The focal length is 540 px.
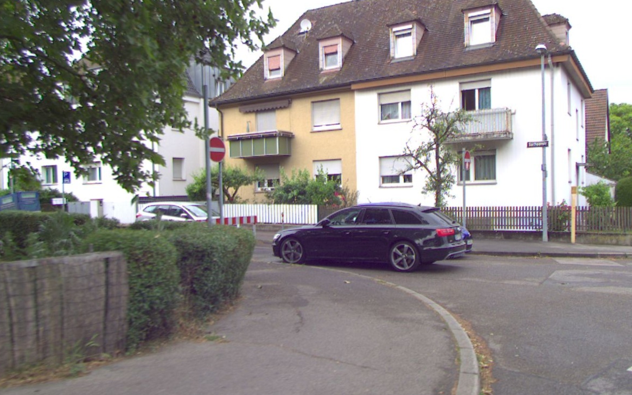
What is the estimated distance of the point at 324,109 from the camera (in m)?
26.8

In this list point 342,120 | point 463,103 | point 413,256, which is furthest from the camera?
point 342,120

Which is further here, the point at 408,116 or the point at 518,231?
the point at 408,116

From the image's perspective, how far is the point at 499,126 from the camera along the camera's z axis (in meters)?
21.4

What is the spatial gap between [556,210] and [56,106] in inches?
612

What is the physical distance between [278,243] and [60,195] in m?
27.7

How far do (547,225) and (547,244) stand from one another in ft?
3.54

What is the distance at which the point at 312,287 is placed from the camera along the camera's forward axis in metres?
8.57

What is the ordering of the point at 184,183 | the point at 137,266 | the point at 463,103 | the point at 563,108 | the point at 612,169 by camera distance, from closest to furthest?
the point at 137,266, the point at 563,108, the point at 463,103, the point at 184,183, the point at 612,169

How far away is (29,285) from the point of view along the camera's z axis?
162 inches

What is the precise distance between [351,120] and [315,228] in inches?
541

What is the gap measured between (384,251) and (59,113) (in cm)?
714

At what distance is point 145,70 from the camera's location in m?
6.05

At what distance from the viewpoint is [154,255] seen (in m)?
4.85

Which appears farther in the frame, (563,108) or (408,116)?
(408,116)

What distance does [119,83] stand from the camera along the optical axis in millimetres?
5782

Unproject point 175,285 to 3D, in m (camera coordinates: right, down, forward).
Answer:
(-1.53, 0.92, 5.82)

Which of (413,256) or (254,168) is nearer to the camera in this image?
(413,256)

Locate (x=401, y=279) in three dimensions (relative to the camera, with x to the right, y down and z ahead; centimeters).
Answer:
(168, 155, 1062)

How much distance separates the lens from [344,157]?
2615 cm

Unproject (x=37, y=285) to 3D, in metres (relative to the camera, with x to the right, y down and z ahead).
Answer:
(-2.23, 0.68, 4.27)

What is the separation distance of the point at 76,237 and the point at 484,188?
55.6 feet

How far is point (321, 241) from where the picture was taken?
13.0 m
